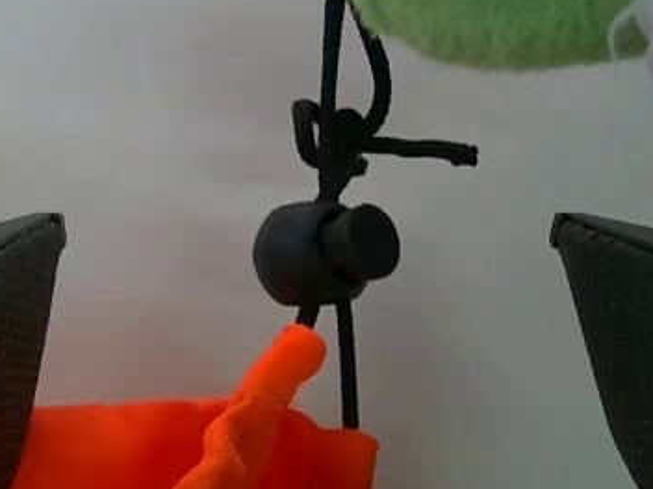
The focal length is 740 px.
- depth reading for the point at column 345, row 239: 0.102 metres
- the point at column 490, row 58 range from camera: 0.095 metres
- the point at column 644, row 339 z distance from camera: 0.087 metres
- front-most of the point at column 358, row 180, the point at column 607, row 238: The point at column 607, row 238
